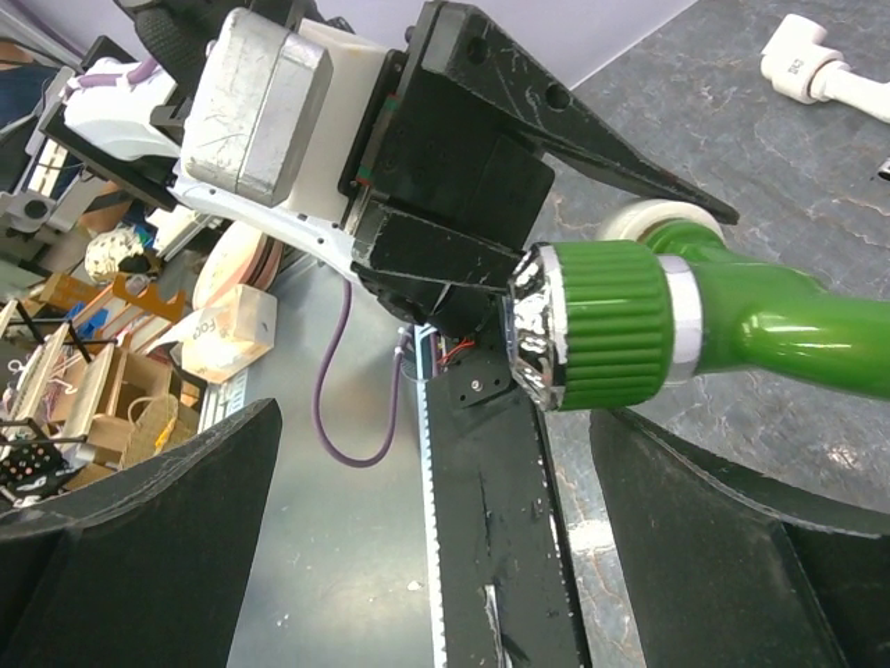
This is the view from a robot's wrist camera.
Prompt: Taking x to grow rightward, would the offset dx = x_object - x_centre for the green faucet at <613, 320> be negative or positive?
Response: Positive

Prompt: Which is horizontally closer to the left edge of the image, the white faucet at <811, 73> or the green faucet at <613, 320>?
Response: The green faucet

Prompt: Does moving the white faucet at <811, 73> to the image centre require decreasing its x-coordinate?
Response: Yes

